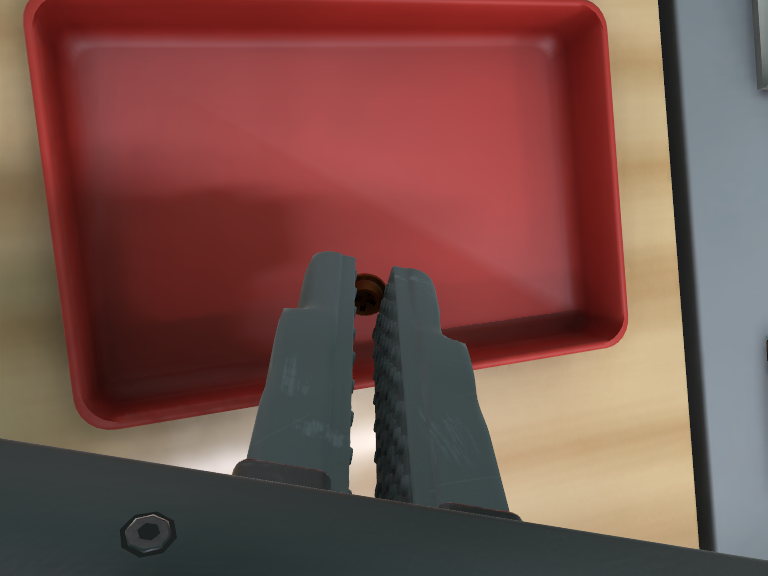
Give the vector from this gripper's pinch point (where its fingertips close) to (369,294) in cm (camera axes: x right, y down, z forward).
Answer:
(0.1, 0.0, -0.3)

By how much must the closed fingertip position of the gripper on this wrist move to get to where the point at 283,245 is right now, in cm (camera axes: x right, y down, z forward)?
(-2.9, -1.6, 5.7)

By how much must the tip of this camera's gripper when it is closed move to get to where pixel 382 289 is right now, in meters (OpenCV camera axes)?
(0.004, -0.001, -0.001)

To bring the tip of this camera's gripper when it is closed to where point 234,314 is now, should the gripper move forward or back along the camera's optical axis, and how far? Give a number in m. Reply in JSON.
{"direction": "forward", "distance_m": 0.053}

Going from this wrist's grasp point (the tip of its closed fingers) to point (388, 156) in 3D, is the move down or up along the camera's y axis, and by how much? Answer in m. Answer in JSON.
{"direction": "up", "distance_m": 0.048}

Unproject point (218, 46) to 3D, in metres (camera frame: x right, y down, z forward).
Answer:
(-0.053, -0.078, 0.201)

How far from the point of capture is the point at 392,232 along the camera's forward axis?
0.220 metres

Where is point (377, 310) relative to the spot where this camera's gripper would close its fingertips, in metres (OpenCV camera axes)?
(0.003, 0.004, -0.001)

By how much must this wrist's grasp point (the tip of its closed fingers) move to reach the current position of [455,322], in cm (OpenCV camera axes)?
(3.1, 1.1, 7.6)

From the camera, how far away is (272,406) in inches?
3.67

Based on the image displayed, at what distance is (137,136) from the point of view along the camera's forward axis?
7.67 inches

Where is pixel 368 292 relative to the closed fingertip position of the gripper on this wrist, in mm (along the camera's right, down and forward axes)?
(1, -1, -4)

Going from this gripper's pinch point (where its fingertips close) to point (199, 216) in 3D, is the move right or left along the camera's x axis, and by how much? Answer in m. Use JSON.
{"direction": "left", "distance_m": 0.055}

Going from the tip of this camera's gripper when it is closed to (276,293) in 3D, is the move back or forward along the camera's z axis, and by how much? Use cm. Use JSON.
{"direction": "forward", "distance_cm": 5.7}

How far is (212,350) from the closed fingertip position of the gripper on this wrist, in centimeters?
7.5

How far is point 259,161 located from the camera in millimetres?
206

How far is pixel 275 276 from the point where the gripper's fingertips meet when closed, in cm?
6.5
